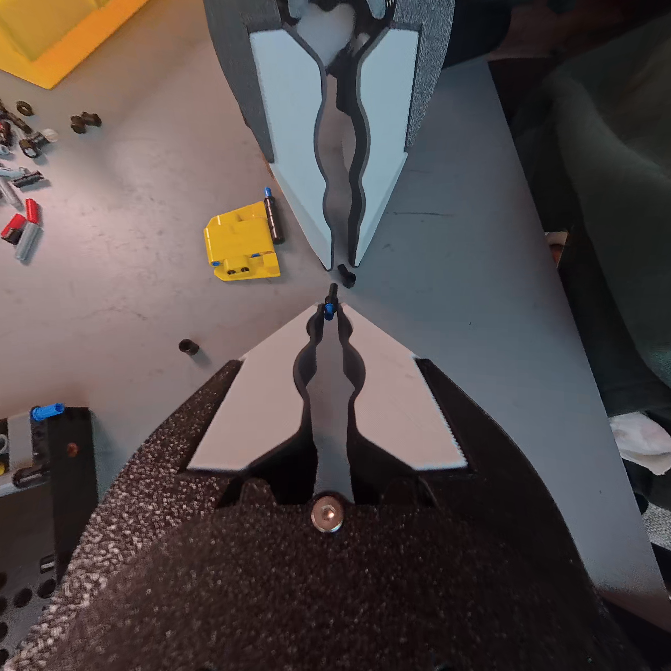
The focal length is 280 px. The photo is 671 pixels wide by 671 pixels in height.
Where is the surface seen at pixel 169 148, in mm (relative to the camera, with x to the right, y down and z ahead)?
(-115, -130, 195)

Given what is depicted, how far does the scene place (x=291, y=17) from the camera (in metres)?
0.105

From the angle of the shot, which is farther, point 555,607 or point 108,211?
point 108,211

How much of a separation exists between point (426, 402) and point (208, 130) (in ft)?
0.774

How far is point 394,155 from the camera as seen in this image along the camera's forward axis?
5.33 inches

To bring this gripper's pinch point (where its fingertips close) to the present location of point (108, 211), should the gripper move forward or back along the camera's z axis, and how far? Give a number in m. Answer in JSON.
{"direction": "forward", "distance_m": 0.025}

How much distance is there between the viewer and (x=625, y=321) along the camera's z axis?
142 mm

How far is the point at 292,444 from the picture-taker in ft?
0.226

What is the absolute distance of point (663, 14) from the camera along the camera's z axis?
169mm

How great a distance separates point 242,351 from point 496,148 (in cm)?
24.1

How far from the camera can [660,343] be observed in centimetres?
13.0

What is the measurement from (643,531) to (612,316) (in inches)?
4.59

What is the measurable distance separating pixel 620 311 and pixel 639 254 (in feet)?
0.093

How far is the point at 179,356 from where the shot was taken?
0.515ft

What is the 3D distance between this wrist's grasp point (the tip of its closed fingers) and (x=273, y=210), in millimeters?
81

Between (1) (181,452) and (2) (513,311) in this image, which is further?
(2) (513,311)

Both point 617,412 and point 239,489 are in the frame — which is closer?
point 239,489

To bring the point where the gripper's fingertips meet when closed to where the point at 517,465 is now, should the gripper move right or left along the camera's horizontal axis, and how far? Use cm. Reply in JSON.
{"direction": "right", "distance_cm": 4.2}

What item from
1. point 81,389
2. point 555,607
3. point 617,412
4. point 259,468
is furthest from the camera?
point 617,412

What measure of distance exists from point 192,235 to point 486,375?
201 mm

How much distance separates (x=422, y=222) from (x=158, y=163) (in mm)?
184

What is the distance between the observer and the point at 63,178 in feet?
0.596

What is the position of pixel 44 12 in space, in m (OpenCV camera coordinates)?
(-0.173, -0.192, 0.167)

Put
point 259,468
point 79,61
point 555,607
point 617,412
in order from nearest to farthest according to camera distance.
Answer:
point 555,607
point 259,468
point 617,412
point 79,61

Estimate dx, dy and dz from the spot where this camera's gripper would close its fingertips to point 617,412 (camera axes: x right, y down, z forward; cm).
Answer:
(17.6, 6.2, 2.3)

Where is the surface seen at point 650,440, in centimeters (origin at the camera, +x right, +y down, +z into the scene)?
(19.1, 6.4, 17.0)

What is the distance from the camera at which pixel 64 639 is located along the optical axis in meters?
0.041
